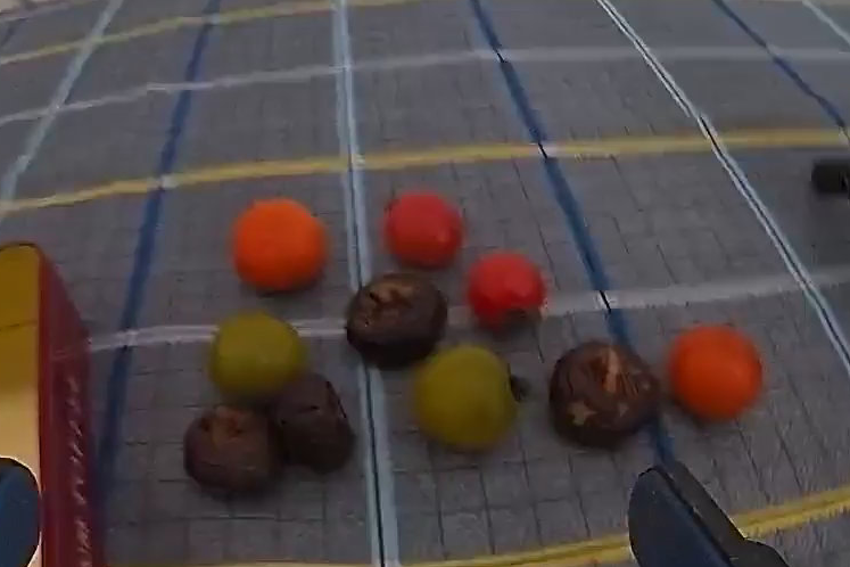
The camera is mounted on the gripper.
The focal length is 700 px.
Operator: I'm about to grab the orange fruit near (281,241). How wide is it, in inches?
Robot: 1.6 inches.
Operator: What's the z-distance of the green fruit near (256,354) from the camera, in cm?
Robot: 24.8 centimeters.
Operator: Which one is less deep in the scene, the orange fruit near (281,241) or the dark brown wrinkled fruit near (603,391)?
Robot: The dark brown wrinkled fruit.
